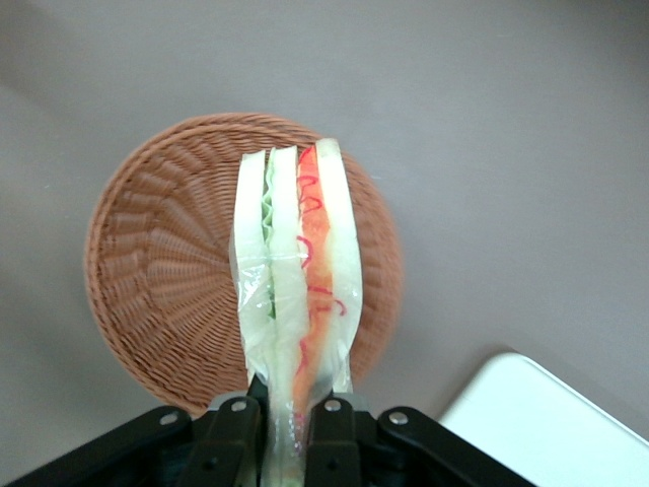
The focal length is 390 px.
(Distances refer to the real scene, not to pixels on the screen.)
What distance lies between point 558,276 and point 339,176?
35.0 centimetres

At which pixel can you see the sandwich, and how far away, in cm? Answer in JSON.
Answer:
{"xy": [294, 274], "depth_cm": 13.7}

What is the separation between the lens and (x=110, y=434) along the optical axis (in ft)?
0.336

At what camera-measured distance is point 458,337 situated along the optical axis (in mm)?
418

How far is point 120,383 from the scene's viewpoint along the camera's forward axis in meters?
0.436

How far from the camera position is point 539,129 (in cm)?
38.8

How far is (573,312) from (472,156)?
7.76 inches

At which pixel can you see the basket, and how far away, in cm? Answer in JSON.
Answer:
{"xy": [152, 274], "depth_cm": 40.7}

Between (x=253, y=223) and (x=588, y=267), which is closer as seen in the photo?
(x=253, y=223)

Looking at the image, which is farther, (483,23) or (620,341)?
(620,341)

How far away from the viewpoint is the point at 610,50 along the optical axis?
377 millimetres

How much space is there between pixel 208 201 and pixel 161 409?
0.307 metres

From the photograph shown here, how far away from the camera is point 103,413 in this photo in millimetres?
441

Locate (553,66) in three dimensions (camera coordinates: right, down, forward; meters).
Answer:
(0.220, -0.178, 0.380)

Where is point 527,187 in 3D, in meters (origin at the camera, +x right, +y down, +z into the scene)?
(0.203, -0.062, 0.396)

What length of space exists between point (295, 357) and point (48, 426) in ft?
1.540

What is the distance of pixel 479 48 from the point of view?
1.247 feet

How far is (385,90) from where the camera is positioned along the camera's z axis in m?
0.388

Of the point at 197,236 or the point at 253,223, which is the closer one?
the point at 253,223
